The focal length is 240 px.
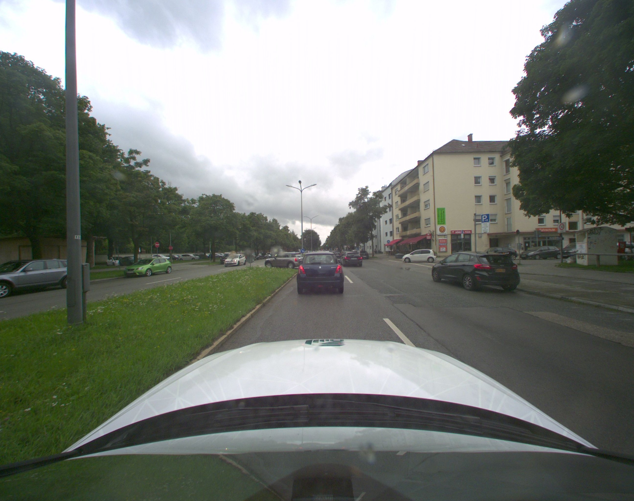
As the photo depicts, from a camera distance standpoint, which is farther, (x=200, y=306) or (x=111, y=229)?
(x=111, y=229)

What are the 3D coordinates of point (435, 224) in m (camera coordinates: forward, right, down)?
(34.44, 16.50, -3.53)

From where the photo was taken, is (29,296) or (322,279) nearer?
(322,279)

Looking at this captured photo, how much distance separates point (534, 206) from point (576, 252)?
196 inches

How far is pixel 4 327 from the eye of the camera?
448 centimetres

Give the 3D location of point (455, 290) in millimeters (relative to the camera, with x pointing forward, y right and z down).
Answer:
(8696, 4920, 1511)

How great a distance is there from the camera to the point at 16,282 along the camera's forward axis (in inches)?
424

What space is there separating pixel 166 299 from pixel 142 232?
19621 millimetres

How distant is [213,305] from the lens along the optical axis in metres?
5.41

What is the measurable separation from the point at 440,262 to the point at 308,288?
6.35m

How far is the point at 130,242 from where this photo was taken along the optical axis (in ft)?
169

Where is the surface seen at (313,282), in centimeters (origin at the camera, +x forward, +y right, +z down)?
(815, -28, 114)

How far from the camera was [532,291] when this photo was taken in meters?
8.37

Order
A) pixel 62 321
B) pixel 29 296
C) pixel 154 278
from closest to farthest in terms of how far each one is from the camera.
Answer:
pixel 62 321 → pixel 29 296 → pixel 154 278

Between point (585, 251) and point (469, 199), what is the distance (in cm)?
2251

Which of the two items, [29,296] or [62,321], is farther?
[29,296]

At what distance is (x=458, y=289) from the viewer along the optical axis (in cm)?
912

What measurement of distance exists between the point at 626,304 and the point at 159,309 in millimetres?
11506

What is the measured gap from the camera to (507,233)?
32.4 metres

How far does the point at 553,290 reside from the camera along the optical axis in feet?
27.1

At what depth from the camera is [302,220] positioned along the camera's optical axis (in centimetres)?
3223

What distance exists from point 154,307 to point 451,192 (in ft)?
122

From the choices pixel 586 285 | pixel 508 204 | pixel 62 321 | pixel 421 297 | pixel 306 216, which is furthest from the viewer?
pixel 306 216
